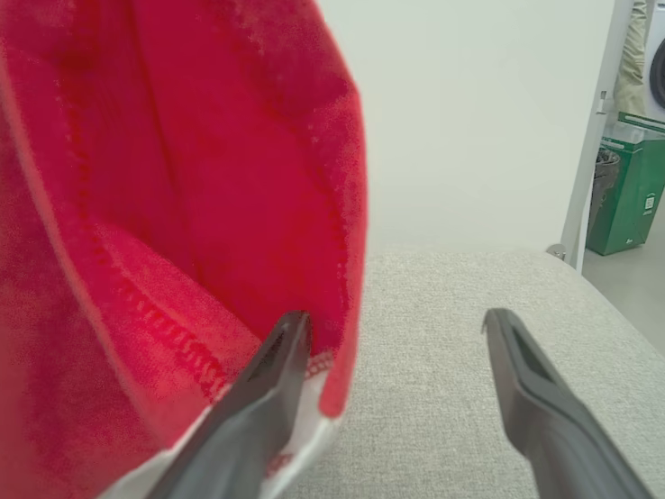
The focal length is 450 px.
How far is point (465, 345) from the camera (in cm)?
31.6
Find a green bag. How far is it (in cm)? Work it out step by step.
Position in the image: (640, 138)
Opposite edges: (611, 253), (645, 118)
Size in the image = √((645 - 611)² + (253 - 118)²) = 139 px
Real size ≈ 41.4 cm
Distance = focal length × real size / size in the image = 450 × 41.4 / 139 = 134.0 cm
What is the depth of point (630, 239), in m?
1.458
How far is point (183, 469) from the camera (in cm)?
6.6
